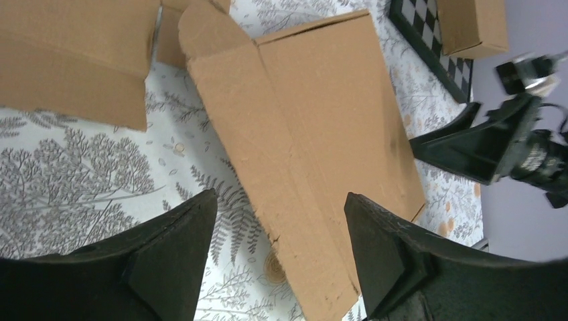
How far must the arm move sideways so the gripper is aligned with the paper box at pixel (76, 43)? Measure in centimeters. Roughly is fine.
left: 14 centimeters
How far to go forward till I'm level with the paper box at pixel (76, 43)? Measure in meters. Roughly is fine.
0.11 meters
